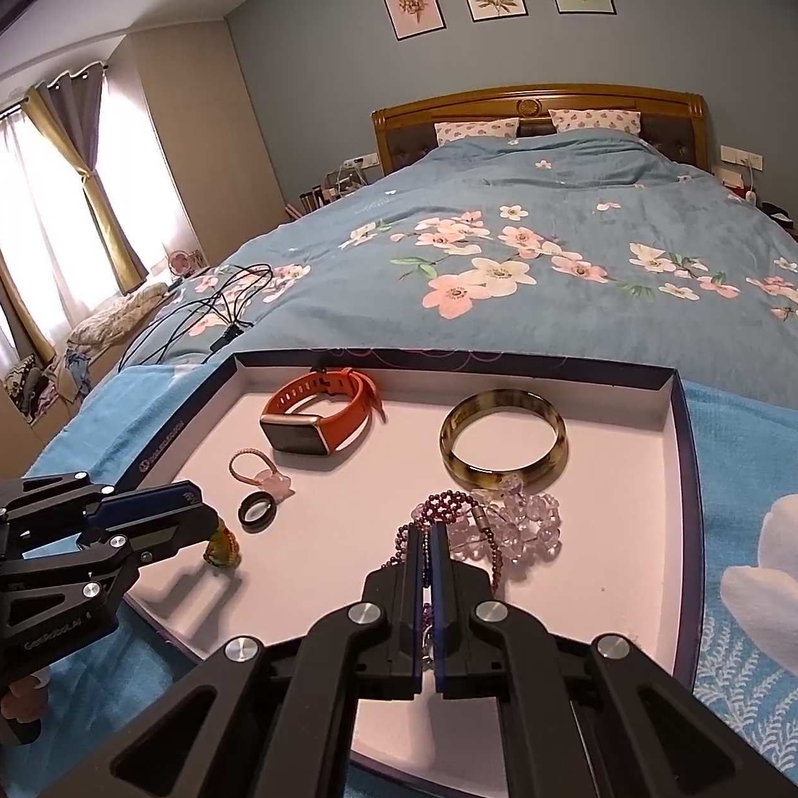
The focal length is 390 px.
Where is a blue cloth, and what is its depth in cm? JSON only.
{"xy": [694, 283], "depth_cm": 44.7}
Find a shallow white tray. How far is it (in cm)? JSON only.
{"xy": [627, 570], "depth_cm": 13.2}
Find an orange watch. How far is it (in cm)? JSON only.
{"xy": [291, 432], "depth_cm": 20.5}
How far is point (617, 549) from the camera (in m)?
0.139
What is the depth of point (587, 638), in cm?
11.9
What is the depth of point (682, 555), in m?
0.116
